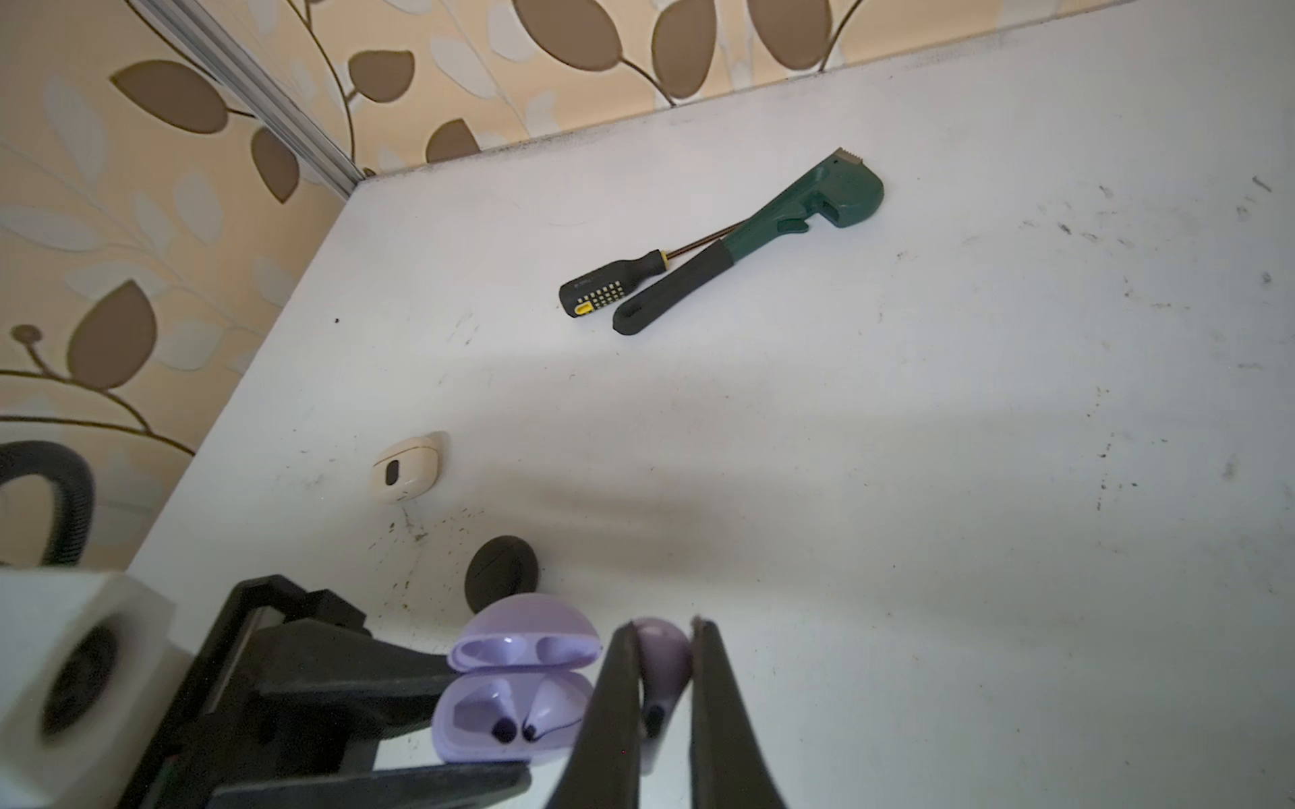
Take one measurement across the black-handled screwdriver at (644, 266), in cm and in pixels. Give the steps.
Real size ≈ 15.9 cm
Edges: (561, 304), (738, 226)
Size in the image = √((738 - 561)² + (304 - 226)²) = 193 px
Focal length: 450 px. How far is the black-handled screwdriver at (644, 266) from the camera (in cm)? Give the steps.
Depth = focal length · real size / size in the image = 450 · 15.9 / 193 = 37.1 cm
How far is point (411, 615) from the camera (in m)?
0.317
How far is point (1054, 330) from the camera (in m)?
0.268
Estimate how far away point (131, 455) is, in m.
0.488
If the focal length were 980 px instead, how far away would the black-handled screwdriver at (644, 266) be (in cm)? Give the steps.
Depth = focal length · real size / size in the image = 980 · 15.9 / 193 = 80.7 cm
